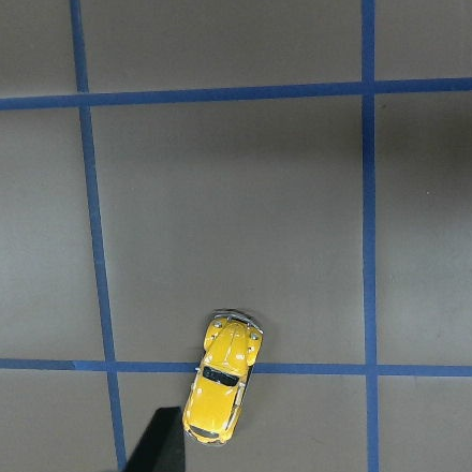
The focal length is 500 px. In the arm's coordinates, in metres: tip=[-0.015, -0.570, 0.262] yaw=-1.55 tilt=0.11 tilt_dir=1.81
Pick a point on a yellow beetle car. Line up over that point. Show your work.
Yellow beetle car: at (233, 338)
Where the gripper would land: (344, 264)
Gap right in the image ≈ -0.093 m
Gap up in the image ≈ -0.059 m
Image right, in the arm's axes = (cos(yaw), sin(yaw)) = (cos(-1.55), sin(-1.55)) = (0.021, -1.000)
Image up, in the arm's axes = (-sin(yaw), cos(yaw)) = (1.000, 0.021)
Move = gap right × image right + gap up × image up = -0.093 × (0.021, -1.000) + (-0.059) × (1.000, 0.021) = (-0.061, 0.092) m
Goal = tip + move = (-0.015, -0.570) + (-0.061, 0.092) = (-0.076, -0.478) m
Distance to move = √((-0.061)² + 0.092²) = 0.110 m
Lined up before the move (within 0.02 m)? 0.110 ≥ 0.02, so no
